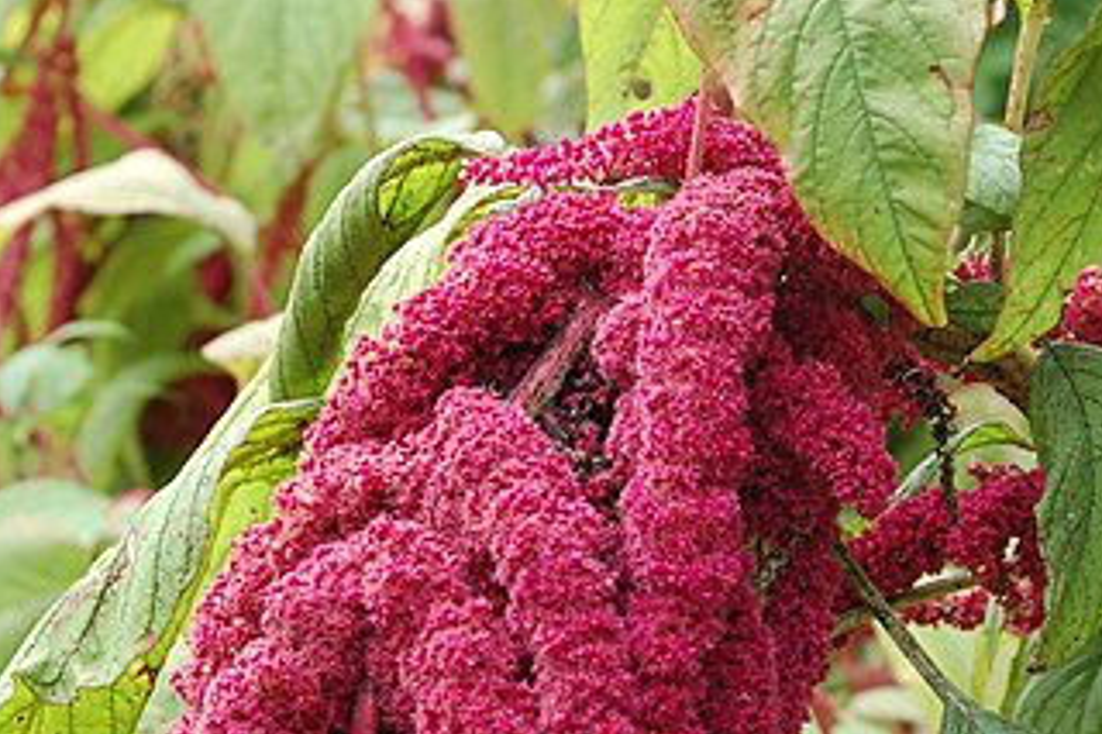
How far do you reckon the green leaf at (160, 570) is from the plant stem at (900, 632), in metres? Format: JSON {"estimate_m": 0.153}
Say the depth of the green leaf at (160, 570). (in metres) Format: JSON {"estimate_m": 0.818}
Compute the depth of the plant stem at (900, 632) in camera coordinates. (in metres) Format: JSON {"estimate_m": 0.837}
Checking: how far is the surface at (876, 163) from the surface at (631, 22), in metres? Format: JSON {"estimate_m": 0.189}
